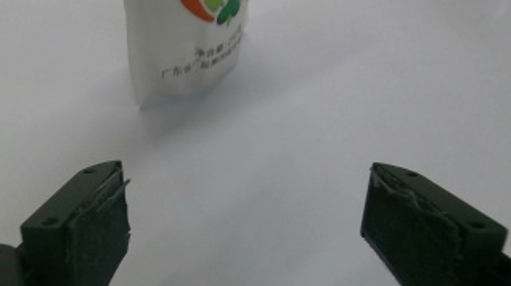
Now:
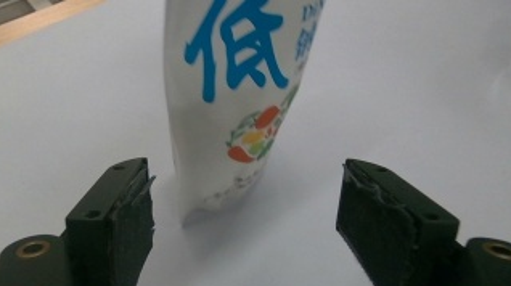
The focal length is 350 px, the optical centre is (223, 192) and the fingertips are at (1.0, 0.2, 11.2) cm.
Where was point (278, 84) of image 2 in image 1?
out of view
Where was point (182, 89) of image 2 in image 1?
out of view
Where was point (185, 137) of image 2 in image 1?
out of view
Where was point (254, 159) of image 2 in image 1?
[214, 20]
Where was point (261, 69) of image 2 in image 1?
out of view
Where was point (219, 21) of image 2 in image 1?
out of view
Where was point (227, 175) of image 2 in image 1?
[185, 42]
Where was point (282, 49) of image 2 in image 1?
out of view
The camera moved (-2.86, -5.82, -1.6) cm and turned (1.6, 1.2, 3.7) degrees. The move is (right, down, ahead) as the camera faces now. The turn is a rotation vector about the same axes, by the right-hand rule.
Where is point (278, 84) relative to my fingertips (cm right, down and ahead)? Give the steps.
Match in image 1: out of view, so can't triangulate
Depth ~ 14.4 cm
Right of the camera = (x - centre x) * depth / focal length = (278 - 223) * 14.4 / 350 = 2.3 cm
Down from the camera = (y - centre y) * depth / focal length = (84 - 192) * 14.4 / 350 = -4.4 cm
Offset = (right, down, depth) - fingertips = (2.3, -4.4, 14.4) - (1.0, 0.2, 11.2) = (1.3, -4.6, 3.2) cm
Is that point where the fingertips would close? no
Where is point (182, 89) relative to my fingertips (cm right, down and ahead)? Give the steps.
Match in image 1: out of view, so can't triangulate
Depth ~ 13.6 cm
Right of the camera = (x - centre x) * depth / focal length = (182 - 223) * 13.6 / 350 = -1.6 cm
Down from the camera = (y - centre y) * depth / focal length = (89 - 192) * 13.6 / 350 = -4.0 cm
Offset = (right, down, depth) - fingertips = (-1.6, -4.0, 13.6) - (1.0, 0.2, 11.2) = (-2.6, -4.2, 2.4) cm
Is that point where the fingertips would close? no
